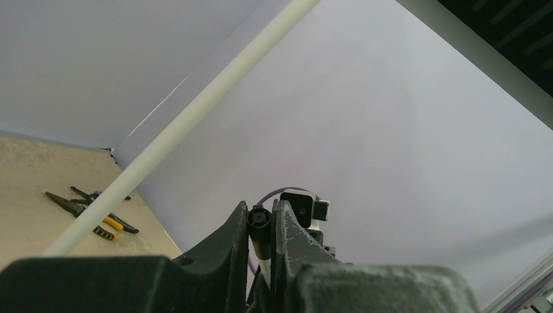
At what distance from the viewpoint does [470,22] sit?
6.915 feet

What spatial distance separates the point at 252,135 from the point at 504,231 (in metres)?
0.690

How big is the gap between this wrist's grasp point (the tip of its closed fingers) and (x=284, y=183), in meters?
0.649

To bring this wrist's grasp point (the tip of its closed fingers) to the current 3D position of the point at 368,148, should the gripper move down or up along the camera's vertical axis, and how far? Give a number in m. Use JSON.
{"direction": "up", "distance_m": 0.053}

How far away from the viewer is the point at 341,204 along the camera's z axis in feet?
2.483

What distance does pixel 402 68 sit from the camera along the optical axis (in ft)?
2.476

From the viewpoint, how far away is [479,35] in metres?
2.115

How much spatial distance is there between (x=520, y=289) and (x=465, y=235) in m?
0.155

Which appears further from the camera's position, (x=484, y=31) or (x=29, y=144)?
(x=484, y=31)

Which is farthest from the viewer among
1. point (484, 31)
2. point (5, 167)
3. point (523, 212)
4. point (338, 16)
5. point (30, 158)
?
point (484, 31)

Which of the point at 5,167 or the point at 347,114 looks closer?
the point at 5,167

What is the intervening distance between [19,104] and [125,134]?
1.033 ft

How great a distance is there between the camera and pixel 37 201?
52.2 centimetres

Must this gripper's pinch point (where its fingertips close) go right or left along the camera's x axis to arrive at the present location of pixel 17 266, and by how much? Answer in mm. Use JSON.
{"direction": "left", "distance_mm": 23}

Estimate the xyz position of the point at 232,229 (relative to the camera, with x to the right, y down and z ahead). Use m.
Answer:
(-0.018, 0.026, 0.102)

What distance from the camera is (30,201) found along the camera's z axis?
0.511 metres

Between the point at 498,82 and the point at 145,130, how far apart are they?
7.887 ft

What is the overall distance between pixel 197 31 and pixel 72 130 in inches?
16.96

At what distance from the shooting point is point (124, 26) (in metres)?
0.628

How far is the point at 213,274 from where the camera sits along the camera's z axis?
60 millimetres

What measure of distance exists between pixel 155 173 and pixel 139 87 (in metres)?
0.266

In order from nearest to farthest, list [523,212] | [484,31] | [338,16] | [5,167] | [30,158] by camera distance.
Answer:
1. [5,167]
2. [30,158]
3. [523,212]
4. [338,16]
5. [484,31]

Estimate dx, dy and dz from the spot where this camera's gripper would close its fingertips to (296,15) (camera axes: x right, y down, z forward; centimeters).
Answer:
(2.7, -19.9, 19.2)

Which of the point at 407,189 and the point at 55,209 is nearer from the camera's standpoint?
the point at 55,209

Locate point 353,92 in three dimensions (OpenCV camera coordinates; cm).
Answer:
(20.3, -18.3, 77.8)

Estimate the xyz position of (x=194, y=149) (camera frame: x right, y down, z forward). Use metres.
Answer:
(-0.267, -0.031, 0.862)

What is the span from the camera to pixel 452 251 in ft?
2.267
